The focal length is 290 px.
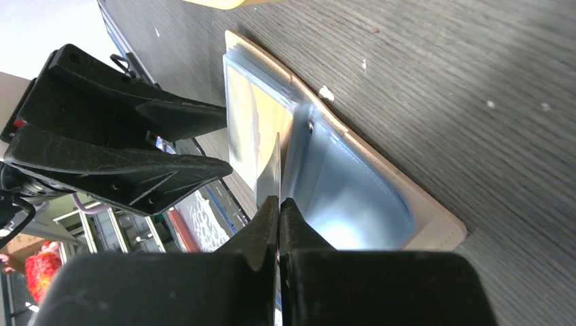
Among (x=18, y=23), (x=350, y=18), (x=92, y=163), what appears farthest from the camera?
(x=18, y=23)

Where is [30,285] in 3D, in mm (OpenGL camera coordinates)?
(-2838, -1328, -3248)

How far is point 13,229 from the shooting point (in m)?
0.237

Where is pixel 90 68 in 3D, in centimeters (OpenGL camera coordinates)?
(-13.2, 6.7, -19.8)

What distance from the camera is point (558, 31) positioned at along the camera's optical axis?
63 millimetres

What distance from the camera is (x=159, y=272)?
0.105 feet

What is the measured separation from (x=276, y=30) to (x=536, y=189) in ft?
0.401

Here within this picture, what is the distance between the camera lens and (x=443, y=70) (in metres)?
0.085

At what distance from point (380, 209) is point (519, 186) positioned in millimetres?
54

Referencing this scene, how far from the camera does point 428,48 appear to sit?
0.284 ft

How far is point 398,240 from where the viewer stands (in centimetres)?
12.5

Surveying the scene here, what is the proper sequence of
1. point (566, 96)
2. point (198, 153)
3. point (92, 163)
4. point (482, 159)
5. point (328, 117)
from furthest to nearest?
1. point (198, 153)
2. point (92, 163)
3. point (328, 117)
4. point (482, 159)
5. point (566, 96)

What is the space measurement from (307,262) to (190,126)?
8.54 inches

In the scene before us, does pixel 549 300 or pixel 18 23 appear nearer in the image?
pixel 549 300

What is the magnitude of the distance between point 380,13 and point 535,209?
0.074m

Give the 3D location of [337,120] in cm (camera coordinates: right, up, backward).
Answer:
(2.3, 2.0, -13.0)

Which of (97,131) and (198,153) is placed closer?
(97,131)

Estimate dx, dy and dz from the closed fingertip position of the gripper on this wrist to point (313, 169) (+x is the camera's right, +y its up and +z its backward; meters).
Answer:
(0.018, 0.017, -0.006)

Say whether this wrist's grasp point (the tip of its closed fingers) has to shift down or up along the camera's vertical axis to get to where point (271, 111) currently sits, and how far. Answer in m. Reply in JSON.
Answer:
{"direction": "up", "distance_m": 0.046}

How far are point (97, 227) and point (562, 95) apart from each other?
4.866 m

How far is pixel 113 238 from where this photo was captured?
12.942 ft

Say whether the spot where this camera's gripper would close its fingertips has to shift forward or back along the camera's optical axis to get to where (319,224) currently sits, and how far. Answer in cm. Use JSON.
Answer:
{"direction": "forward", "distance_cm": 2.2}

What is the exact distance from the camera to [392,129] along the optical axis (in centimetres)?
10.9

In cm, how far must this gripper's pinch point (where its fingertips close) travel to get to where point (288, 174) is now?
2.2

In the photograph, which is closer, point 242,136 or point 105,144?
point 242,136

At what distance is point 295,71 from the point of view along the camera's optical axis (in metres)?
0.145

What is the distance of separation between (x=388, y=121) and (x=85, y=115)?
7.95 inches
